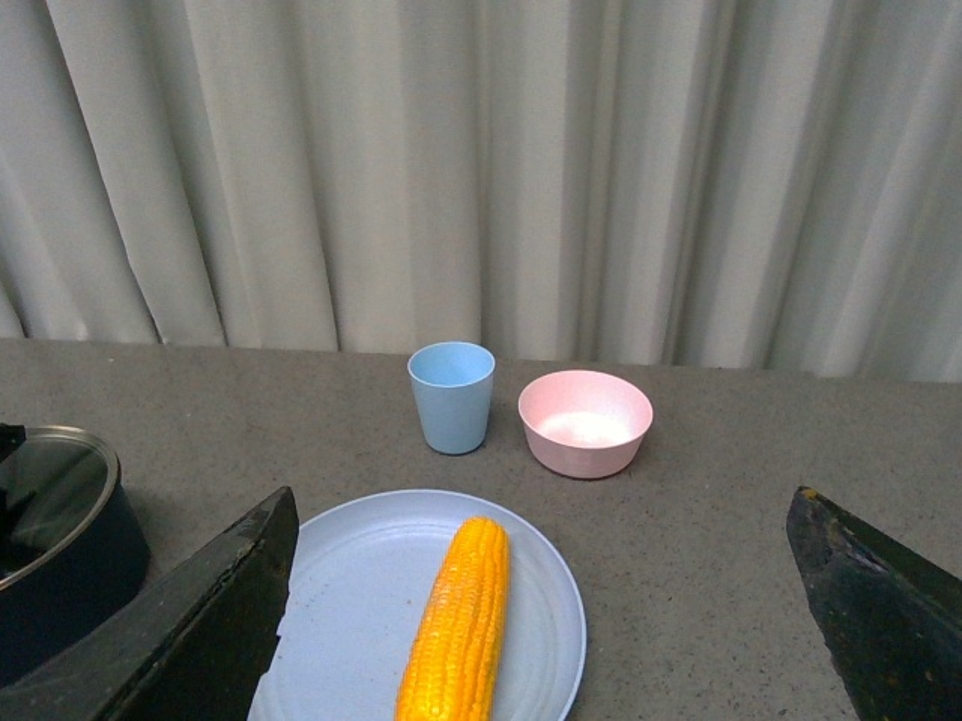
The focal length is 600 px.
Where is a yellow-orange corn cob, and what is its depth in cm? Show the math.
Location: (456, 652)
Opposite edges: (422, 616), (503, 629)
Apparent size = √((503 - 422)² + (629 - 616)²) = 82 px
Actual size ≈ 4.8 cm
Distance from the camera = focal length × actual size / apparent size = 600 × 4.8 / 82 = 35.1 cm
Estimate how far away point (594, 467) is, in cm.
50.6
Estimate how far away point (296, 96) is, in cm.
58.3
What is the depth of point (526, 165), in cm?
60.2
